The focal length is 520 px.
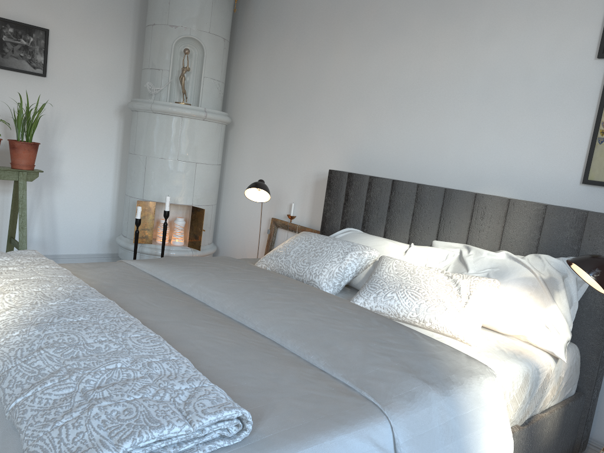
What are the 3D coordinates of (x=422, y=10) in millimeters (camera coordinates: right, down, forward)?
(666, -1249, 2900)

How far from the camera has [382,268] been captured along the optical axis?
217 cm

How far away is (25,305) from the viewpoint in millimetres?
1428

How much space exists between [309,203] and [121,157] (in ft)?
5.62

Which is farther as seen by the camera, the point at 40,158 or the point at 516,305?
the point at 40,158

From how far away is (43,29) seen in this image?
12.0 feet

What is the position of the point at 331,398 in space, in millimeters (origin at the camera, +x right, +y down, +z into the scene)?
(71, 396, 1277)

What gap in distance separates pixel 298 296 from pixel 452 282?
636mm

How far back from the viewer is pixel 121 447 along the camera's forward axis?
2.92 feet

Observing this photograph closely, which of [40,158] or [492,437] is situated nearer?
[492,437]

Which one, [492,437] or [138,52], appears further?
[138,52]

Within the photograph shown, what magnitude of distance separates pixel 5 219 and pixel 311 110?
234cm

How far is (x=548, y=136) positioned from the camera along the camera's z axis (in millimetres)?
2392

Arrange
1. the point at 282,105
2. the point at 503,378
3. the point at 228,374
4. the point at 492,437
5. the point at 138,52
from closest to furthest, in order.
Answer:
the point at 228,374 < the point at 492,437 < the point at 503,378 < the point at 282,105 < the point at 138,52

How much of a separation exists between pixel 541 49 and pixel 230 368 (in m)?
2.06

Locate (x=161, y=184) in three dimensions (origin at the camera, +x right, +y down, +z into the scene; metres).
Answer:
(-1.01, -0.37, 3.78)

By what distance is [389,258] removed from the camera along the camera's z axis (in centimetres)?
224

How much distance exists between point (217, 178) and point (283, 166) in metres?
0.60

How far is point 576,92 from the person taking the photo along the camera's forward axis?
90.7 inches

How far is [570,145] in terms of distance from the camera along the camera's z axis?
7.61ft

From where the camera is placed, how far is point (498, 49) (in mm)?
2572

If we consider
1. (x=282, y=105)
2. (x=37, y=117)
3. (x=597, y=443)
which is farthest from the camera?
(x=282, y=105)

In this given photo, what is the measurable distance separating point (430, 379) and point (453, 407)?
9 cm
